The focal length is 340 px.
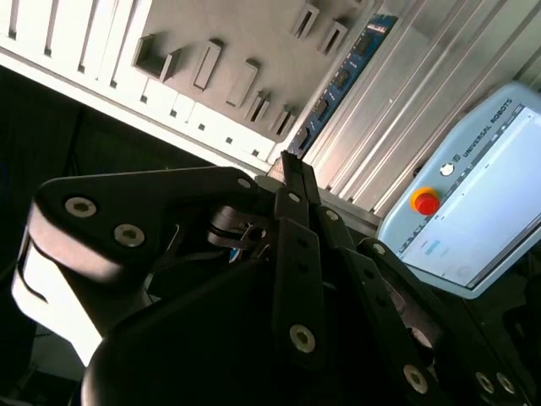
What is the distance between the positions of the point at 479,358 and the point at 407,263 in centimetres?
45.0

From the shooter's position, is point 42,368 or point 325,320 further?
point 42,368

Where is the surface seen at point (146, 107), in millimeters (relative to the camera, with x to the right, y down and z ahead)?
(-159, -120, 432)

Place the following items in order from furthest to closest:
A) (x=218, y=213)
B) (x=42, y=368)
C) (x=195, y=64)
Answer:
(x=42, y=368) → (x=195, y=64) → (x=218, y=213)

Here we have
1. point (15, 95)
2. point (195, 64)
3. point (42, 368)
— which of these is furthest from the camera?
point (42, 368)

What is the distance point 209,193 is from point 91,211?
3.5 centimetres

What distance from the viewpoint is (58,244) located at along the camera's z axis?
7.0 centimetres

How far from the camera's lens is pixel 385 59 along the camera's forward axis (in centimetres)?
39.7

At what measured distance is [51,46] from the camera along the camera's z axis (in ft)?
1.294

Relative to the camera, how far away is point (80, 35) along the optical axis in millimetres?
388

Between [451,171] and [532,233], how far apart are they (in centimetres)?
19.2

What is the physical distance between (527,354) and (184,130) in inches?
52.60

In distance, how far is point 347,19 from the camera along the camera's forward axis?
372mm

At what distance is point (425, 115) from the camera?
431mm

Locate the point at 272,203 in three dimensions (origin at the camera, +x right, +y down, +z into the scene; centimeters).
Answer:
(0.1, 0.1, 12.2)

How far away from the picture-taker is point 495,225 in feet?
1.583

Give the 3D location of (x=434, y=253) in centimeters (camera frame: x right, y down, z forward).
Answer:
(25.0, 8.0, 50.4)

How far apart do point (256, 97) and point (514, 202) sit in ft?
1.268

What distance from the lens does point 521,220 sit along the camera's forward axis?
481 millimetres

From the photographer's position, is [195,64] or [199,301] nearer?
[199,301]

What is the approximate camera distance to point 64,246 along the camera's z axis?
0.070m

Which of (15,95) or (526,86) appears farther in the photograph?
(15,95)

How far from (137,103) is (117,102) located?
28 mm
